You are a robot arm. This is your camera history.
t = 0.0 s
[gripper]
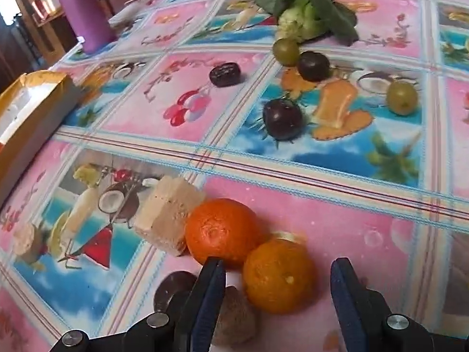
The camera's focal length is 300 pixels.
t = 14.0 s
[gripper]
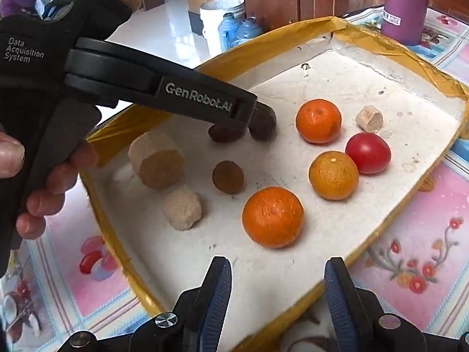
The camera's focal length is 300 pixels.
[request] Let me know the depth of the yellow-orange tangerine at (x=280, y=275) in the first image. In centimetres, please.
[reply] About 11.2 centimetres.
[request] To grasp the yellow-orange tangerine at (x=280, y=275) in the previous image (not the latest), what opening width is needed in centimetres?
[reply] I'd estimate 3.1 centimetres.
